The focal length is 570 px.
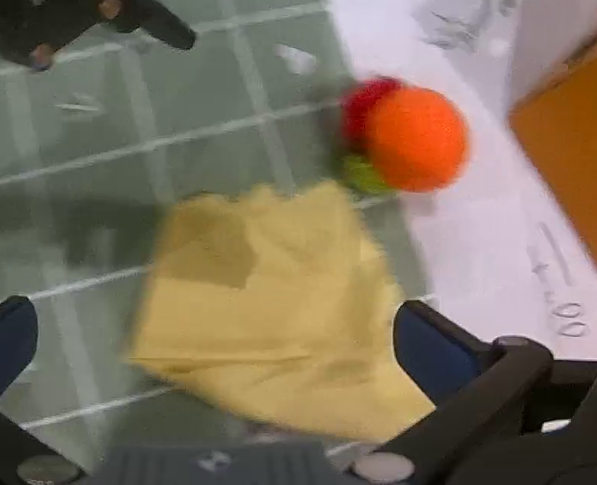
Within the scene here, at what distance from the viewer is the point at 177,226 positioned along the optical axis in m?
0.213

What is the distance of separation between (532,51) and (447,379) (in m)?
0.235

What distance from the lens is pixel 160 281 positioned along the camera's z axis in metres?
0.207

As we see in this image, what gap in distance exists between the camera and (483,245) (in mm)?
254

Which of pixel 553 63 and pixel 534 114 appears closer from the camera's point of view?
pixel 534 114

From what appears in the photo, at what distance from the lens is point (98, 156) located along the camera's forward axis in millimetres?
210

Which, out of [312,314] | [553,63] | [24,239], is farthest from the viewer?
[553,63]

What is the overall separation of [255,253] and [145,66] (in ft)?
0.292

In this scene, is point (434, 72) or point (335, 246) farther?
point (434, 72)

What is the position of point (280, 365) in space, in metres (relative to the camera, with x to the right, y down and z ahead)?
(-0.006, 0.047, 0.215)

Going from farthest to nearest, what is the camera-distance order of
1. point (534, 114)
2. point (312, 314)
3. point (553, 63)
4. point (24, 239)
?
point (553, 63) > point (534, 114) > point (312, 314) > point (24, 239)

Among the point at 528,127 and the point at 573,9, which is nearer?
the point at 528,127

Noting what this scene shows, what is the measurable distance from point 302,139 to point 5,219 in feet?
0.407

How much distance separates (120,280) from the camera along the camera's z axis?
0.677ft

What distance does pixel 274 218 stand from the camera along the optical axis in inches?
8.91

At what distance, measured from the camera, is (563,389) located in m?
0.086

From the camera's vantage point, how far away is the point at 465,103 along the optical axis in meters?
0.263

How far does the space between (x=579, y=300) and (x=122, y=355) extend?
0.719ft

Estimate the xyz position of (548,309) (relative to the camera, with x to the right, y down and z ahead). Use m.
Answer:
(0.123, 0.035, 0.261)

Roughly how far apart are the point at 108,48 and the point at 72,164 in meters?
0.052

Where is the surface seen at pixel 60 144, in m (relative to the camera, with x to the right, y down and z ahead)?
(-0.092, -0.037, 0.205)

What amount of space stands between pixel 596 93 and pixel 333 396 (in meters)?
0.163

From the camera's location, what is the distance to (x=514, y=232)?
0.260 meters
